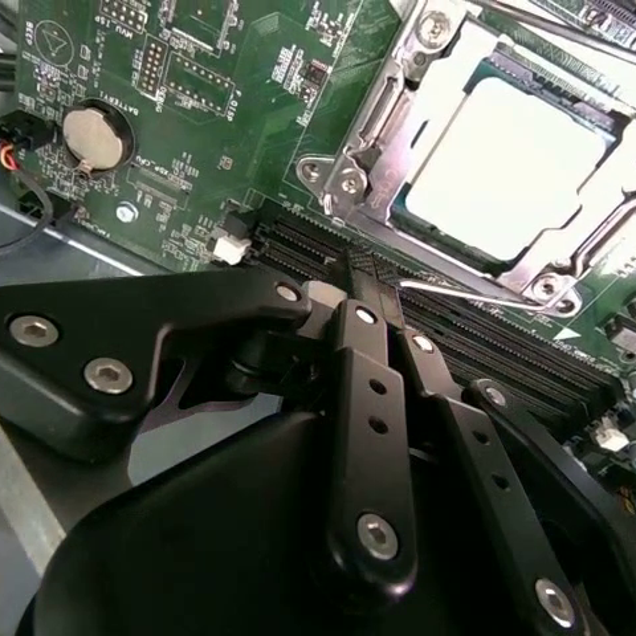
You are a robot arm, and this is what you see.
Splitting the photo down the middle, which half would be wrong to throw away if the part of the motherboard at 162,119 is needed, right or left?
Left.
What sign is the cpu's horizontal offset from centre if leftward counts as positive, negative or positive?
Negative.
